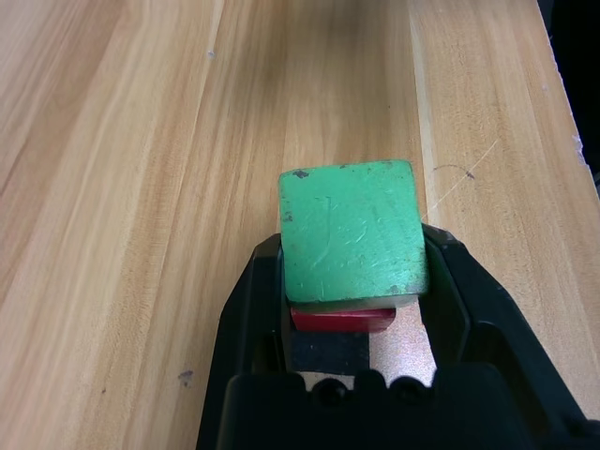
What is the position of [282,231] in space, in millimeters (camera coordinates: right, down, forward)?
(-5, 1, 115)

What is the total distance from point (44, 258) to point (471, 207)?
235 mm

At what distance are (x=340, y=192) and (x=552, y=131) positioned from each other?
0.591 feet

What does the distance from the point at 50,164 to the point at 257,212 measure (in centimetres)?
13.3

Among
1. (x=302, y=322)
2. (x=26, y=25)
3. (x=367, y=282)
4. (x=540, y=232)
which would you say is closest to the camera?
(x=367, y=282)

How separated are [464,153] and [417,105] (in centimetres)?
4.3

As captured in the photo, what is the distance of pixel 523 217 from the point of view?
0.200 metres

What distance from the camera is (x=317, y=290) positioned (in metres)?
0.109

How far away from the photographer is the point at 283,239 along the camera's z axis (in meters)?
0.114

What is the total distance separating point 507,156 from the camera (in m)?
0.215

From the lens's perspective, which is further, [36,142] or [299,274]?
[36,142]

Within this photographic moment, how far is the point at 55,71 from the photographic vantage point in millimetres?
252

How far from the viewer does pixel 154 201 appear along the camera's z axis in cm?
21.2

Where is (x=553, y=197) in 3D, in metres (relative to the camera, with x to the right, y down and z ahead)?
(0.141, -0.016, 0.204)

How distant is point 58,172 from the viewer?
22.0 cm

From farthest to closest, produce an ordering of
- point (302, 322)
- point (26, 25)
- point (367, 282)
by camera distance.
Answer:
point (26, 25) → point (302, 322) → point (367, 282)

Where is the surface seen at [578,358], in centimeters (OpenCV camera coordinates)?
(13.0, 6.2, 17.1)

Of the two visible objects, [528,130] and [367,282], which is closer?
[367,282]

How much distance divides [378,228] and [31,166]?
0.723 feet

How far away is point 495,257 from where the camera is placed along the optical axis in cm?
19.2

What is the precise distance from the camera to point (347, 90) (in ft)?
0.783

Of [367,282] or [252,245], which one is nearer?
[367,282]

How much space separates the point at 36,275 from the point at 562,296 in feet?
0.894
